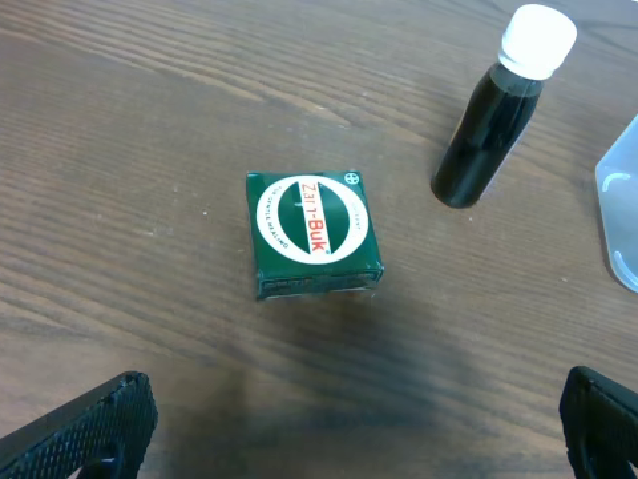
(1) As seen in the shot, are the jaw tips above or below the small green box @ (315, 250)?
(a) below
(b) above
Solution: a
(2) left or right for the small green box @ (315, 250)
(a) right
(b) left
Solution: b
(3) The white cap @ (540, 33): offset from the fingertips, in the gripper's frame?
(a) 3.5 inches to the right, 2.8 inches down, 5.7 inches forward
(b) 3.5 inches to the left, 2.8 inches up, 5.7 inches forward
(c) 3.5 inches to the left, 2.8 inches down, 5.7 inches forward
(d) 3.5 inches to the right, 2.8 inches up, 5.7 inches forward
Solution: d
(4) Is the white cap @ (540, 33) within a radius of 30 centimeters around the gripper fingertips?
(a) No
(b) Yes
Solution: b
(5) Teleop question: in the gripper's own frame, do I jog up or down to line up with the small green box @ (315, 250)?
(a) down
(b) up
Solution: a
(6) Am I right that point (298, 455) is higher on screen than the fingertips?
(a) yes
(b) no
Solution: b
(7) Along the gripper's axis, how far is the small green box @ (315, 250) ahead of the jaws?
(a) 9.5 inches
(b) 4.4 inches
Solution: b
